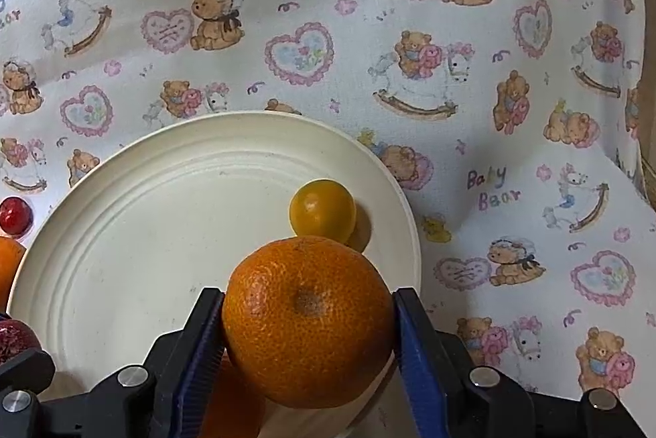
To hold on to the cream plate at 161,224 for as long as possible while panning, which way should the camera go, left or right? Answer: Left.
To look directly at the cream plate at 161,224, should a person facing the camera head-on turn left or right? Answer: Right.
